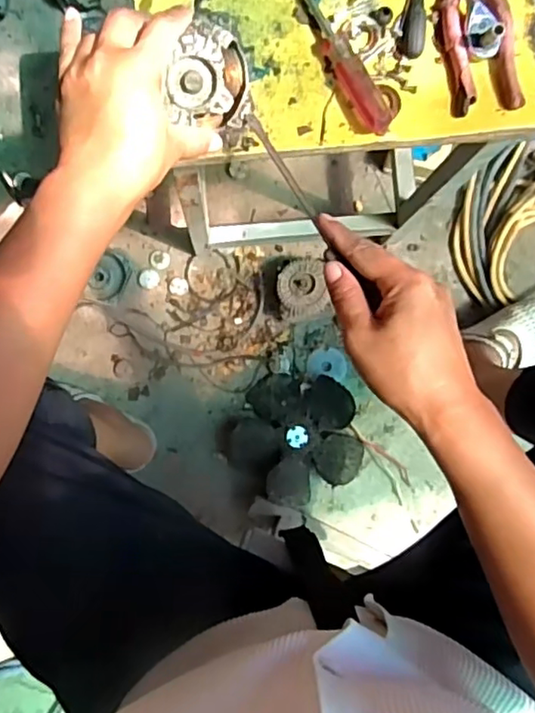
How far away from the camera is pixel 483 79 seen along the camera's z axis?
50.1 centimetres

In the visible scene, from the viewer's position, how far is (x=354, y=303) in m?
0.398

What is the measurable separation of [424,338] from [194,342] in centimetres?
57.1

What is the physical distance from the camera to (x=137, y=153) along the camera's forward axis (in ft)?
1.169

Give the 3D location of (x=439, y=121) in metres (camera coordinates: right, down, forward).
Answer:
(0.139, -0.192, 0.502)

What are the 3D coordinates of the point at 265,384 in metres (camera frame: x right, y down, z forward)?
(-0.005, 0.041, 0.905)

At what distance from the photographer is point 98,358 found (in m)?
0.904

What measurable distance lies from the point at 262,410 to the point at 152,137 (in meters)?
0.580

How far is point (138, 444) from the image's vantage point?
0.809m

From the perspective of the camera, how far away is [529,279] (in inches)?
37.46

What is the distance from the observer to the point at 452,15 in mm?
498

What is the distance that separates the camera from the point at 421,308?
15.06 inches

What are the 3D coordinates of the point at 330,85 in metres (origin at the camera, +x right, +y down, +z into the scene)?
(0.051, -0.224, 0.501)

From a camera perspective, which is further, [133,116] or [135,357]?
[135,357]

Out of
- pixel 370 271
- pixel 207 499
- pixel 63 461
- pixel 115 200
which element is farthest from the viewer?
pixel 207 499

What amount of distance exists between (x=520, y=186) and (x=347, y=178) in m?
0.257

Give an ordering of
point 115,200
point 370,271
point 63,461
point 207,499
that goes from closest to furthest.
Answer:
1. point 115,200
2. point 370,271
3. point 63,461
4. point 207,499

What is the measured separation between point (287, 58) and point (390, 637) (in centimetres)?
45.0

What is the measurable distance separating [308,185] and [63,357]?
46.0 cm

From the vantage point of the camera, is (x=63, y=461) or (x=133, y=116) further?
(x=63, y=461)

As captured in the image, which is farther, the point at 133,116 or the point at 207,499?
the point at 207,499

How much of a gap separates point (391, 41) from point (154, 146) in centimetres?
25.5

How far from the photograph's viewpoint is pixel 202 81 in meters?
0.424
